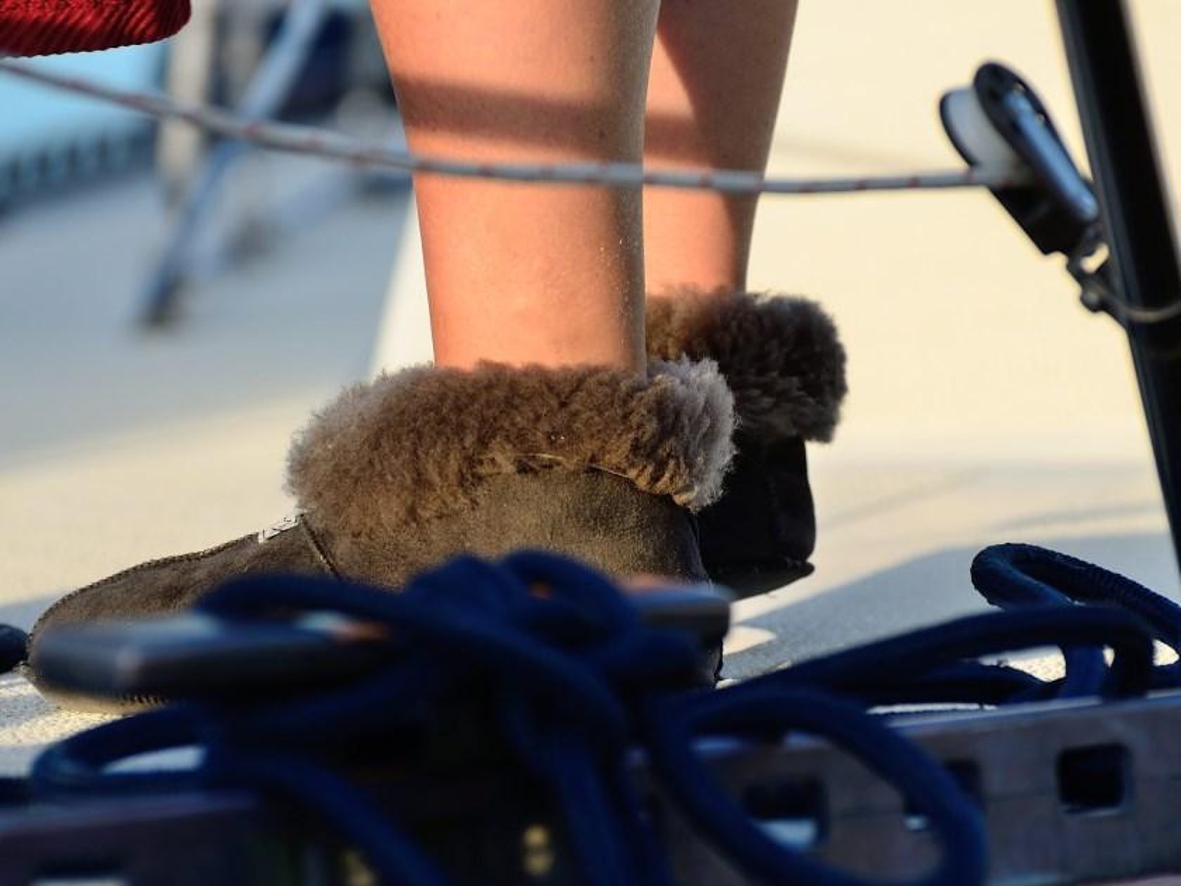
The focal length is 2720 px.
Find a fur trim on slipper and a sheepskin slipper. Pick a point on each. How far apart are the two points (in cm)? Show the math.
Fur trim on slipper: at (508, 432), depth ≈ 100.2 cm
Sheepskin slipper: at (470, 484), depth ≈ 101.5 cm
Gap across the image ≈ 2.4 cm
Depth gap = 101.5 - 100.2 = 1.3 cm
Straight-line distance = √(gap across the image² + depth gap²) = √(2.4² + 1.3²) = 2.7 cm
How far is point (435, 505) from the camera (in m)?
1.017
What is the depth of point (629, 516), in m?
1.025
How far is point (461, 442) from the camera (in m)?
1.005
